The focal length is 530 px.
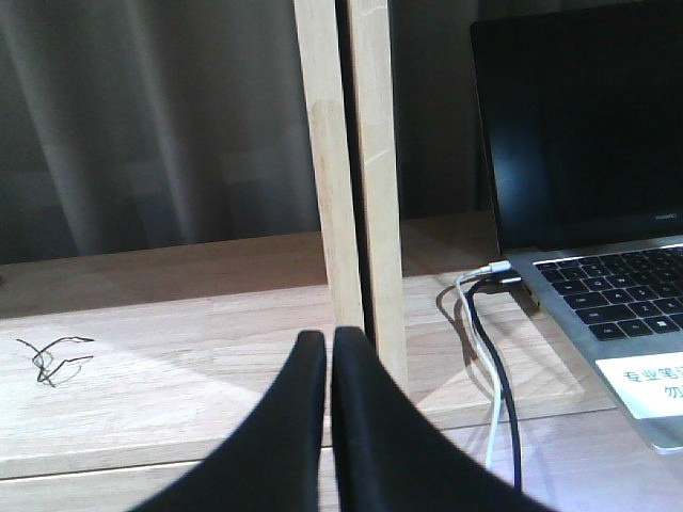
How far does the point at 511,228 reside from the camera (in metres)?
0.480

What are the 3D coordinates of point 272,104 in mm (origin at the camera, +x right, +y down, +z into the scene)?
(-66, -151, 620)

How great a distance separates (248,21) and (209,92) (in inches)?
3.50

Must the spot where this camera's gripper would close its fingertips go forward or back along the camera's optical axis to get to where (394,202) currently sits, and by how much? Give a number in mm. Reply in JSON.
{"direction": "forward", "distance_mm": 155}

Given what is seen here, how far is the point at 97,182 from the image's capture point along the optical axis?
0.637 m

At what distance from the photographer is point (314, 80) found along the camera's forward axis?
246 millimetres

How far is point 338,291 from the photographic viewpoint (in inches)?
11.40

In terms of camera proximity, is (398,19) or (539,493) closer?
(539,493)

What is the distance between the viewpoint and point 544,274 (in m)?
0.436

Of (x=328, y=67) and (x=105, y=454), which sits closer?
(x=328, y=67)

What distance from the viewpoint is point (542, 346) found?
377 mm

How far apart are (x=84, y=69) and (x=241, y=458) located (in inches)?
24.20

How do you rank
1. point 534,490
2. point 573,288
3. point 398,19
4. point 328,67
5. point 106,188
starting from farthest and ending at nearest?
point 106,188, point 398,19, point 573,288, point 534,490, point 328,67

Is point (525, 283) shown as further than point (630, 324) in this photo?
Yes

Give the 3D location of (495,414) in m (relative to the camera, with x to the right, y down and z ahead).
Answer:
(0.103, 0.113, 0.329)

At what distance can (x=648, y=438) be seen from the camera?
282 mm

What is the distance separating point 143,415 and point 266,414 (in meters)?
0.307

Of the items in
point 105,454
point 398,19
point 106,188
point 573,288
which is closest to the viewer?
point 105,454

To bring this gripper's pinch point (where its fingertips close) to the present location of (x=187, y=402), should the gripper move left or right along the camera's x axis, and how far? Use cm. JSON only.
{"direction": "left", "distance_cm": 9.6}

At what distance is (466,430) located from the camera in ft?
1.113

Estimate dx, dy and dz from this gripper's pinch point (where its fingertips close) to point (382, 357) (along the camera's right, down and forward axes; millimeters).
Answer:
(31, 45, 195)

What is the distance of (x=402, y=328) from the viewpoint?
308mm

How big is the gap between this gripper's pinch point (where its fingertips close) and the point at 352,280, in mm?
168

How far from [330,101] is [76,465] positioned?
10.72 inches

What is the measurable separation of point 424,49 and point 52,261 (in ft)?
1.601

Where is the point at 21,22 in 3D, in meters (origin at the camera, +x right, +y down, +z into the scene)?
(-0.324, -0.221, 0.560)

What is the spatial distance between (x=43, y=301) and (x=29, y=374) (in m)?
0.130
